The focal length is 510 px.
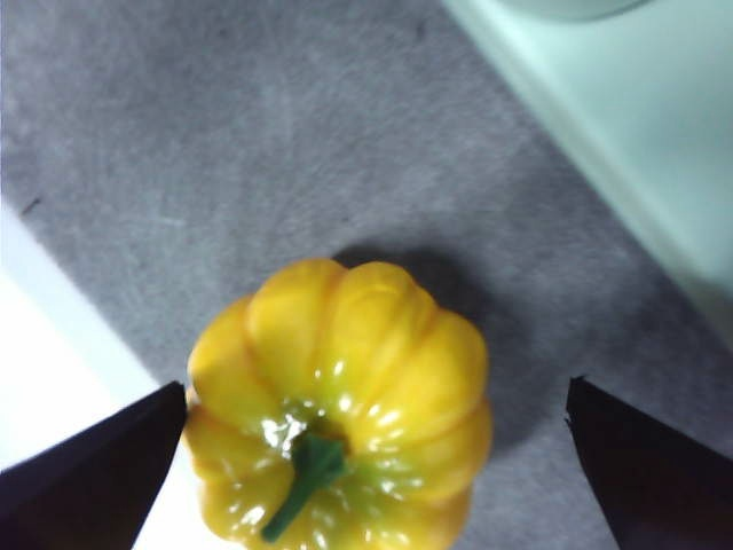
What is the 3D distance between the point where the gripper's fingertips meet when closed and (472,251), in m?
0.060

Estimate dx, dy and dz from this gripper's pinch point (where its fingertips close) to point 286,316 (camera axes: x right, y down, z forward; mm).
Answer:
(-22, -19, 0)

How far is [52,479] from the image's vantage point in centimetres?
8.0

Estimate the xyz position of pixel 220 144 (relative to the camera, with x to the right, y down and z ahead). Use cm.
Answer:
(-5.0, -4.2, 16.8)

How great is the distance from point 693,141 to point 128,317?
0.172 m

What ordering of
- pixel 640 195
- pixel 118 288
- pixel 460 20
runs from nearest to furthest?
pixel 640 195, pixel 460 20, pixel 118 288

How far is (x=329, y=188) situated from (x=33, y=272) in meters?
0.111

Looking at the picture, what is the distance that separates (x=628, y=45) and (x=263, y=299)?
0.310ft

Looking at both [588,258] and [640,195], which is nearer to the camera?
[640,195]

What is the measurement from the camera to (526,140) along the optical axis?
15.4cm

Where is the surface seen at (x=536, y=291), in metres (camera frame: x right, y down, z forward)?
(0.049, 0.006, 0.159)

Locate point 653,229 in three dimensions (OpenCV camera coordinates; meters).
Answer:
(0.058, -0.009, 0.109)

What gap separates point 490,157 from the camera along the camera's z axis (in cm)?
15.6

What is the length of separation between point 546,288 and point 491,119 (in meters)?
0.054

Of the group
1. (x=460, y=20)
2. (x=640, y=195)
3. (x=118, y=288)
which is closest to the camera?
(x=640, y=195)

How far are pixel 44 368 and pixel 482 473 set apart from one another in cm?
15.8

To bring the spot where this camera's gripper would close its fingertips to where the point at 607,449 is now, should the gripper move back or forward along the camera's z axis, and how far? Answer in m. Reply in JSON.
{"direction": "back", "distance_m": 0.020}

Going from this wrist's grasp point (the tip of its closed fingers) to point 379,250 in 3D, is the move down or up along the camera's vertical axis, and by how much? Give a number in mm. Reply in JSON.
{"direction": "up", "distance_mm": 37}

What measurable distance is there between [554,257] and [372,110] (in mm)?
72

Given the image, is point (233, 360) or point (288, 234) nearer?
point (233, 360)

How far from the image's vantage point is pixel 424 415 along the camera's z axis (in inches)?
4.58

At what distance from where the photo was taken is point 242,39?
6.40 inches

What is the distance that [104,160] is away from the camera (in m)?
0.174

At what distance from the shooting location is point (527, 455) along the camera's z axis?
16.6 cm

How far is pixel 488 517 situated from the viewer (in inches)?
6.70

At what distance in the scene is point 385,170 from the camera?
6.34 inches
